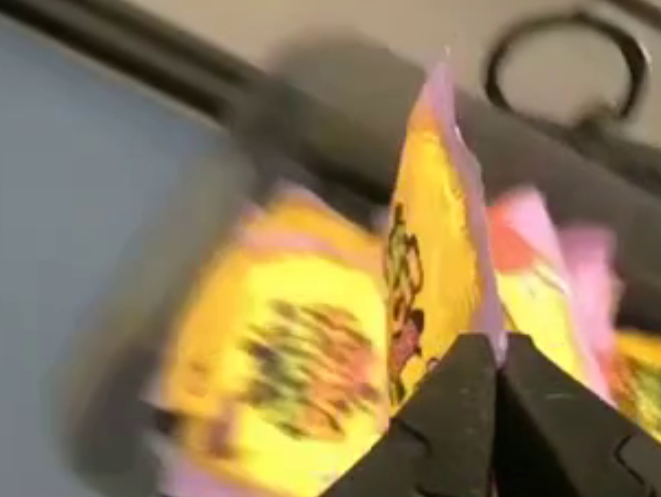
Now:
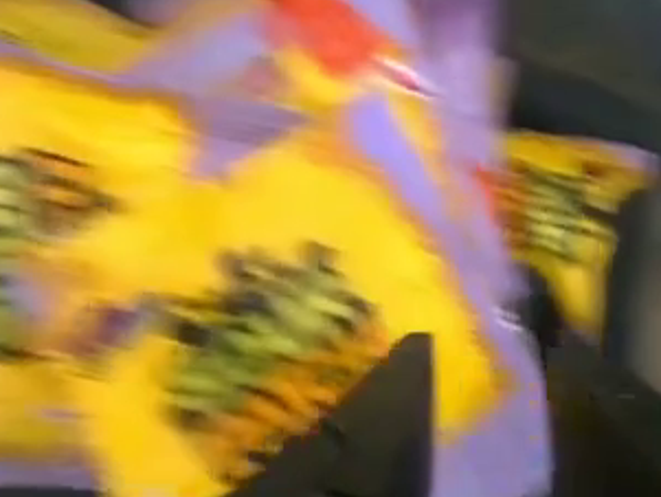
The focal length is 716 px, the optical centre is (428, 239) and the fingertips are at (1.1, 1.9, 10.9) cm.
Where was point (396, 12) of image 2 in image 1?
[548, 240]
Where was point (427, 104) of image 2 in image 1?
[565, 302]
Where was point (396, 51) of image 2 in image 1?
[547, 266]
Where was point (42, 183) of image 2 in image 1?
[332, 328]
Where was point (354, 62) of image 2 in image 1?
[520, 270]
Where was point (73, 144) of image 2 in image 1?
[351, 305]
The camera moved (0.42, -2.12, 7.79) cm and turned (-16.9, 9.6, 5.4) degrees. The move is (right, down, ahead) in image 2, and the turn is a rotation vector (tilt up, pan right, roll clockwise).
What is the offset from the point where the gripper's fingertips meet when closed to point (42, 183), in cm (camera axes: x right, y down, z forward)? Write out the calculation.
Same point in image 1: (332, 328)
Lens distortion: small
Corrected for the turn = (332, 328) rotated by (16.9, -9.6, -5.4) degrees = (203, 129)
Parallax in x = 203 - 42 = 161 px
Pixels from centre = 203 - 428 = -225 px
Depth = (focal length * move right - pixels from centre * move ahead) / parallax = (716 * 0.42 - (-225) * 7.79) / 161 = (300.72 - (-1752.75)) / 161 = 2053.47 / 161 = 12.8 cm
Right of the camera = (x - centre x) * depth / focal length = (42 - 428) * 12.8 / 716 = -6.9 cm
Down from the camera = (y - centre y) * depth / focal length = (183 - 239) * 12.8 / 716 = -1.0 cm
From the fingertips = (right, down, depth) - fingertips = (-6.9, -1.0, 12.8) - (1.1, 1.9, 10.9) = (-8.0, -2.9, 1.9) cm
If I closed now, would that point be between the fingertips? no
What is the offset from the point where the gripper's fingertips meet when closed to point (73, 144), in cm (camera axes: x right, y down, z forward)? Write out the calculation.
Same point in image 1: (351, 305)
Lens distortion: small
Corrected for the turn = (351, 305) rotated by (16.9, -9.6, -5.4) degrees = (220, 103)
Parallax in x = 220 - 73 = 147 px
Pixels from centre = 220 - 428 = -208 px
Depth = (focal length * move right - pixels from centre * move ahead) / parallax = (716 * 0.42 - (-208) * 7.79) / 147 = (300.72 - (-1620.32)) / 147 = 1921.04 / 147 = 13.1 cm
Right of the camera = (x - centre x) * depth / focal length = (73 - 428) * 13.1 / 716 = -6.5 cm
Down from the camera = (y - centre y) * depth / focal length = (144 - 239) * 13.1 / 716 = -1.7 cm
From the fingertips = (right, down, depth) - fingertips = (-6.5, -1.7, 13.1) - (1.1, 1.9, 10.9) = (-7.6, -3.6, 2.2) cm
If I closed now, would that point be between the fingertips? no
